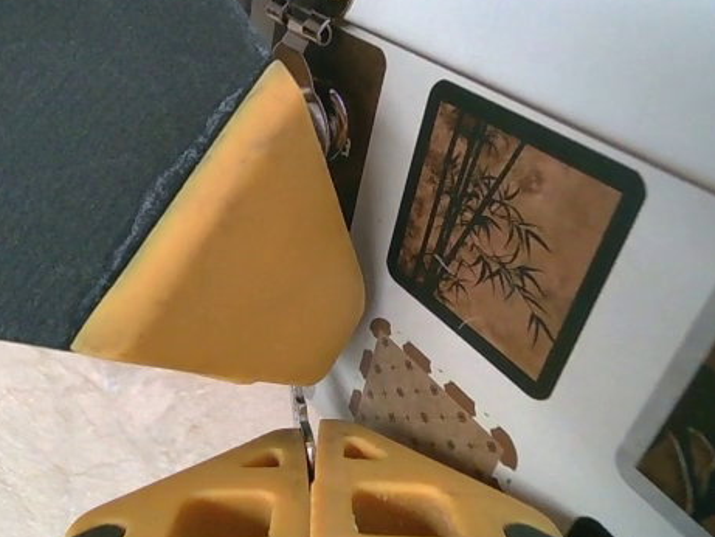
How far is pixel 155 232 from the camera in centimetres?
6.0

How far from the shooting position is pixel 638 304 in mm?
53

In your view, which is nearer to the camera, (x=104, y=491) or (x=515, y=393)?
(x=515, y=393)

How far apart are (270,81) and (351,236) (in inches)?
1.20

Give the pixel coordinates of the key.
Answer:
[301,412]

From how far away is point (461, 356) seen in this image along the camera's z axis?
0.247 feet

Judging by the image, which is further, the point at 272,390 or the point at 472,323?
the point at 272,390

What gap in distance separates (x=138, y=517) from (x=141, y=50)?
0.162 feet

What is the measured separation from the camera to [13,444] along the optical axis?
0.751 ft

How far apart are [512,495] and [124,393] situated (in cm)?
19.6

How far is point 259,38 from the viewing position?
64mm

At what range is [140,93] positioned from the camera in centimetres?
5.9

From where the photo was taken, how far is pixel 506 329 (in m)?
0.068

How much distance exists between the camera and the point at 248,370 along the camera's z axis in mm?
76

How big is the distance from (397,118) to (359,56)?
1.0 cm

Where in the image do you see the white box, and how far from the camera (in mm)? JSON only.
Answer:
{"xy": [593, 34], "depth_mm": 50}

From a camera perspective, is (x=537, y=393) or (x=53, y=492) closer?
(x=537, y=393)

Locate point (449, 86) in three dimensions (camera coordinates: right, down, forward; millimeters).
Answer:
(10, -19, 64)

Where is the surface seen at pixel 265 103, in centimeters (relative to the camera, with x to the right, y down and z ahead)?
(-1.0, -1.8, 6.3)
